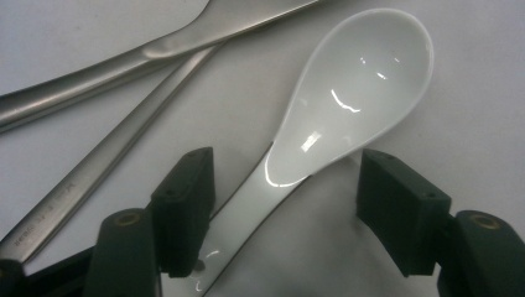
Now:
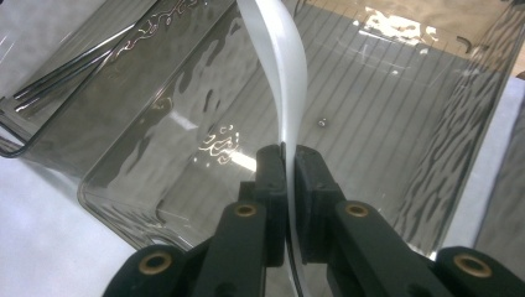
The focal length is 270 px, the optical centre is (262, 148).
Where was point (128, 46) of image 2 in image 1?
out of view
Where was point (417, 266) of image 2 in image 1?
on the gripper
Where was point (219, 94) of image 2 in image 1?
out of view
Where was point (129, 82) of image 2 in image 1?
out of view
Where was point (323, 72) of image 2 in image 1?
out of view
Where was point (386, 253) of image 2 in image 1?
on the gripper
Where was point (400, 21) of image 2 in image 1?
out of view
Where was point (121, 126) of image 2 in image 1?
out of view
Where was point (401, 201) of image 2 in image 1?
out of view
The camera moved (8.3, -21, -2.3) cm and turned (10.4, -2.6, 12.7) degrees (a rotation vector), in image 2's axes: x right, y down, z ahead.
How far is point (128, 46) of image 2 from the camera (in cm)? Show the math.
In image 1: out of view, so can't triangulate
Depth: about 16.9 cm
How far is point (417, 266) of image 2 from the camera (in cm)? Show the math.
In image 1: it moves with the camera, so can't triangulate
Depth: about 5.1 cm
